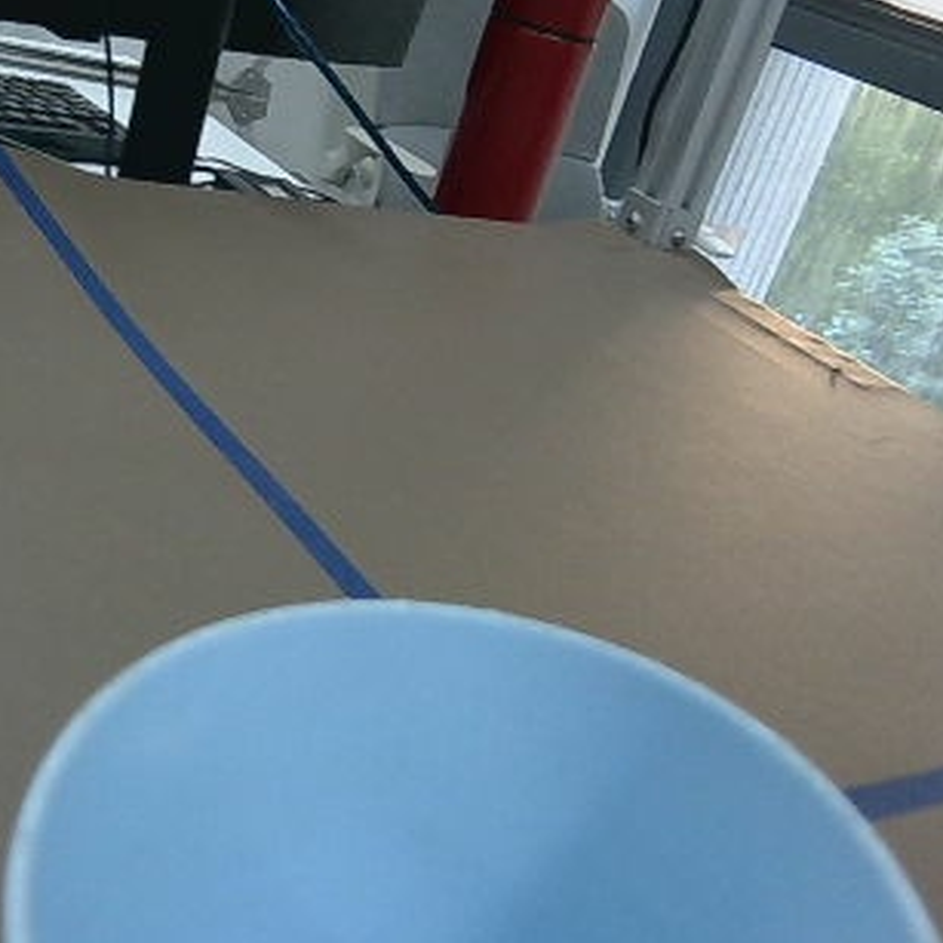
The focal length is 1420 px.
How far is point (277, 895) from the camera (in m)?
0.18
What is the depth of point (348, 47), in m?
0.88
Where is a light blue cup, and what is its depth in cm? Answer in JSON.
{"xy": [351, 852], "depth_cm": 18.2}
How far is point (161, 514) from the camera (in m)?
0.37
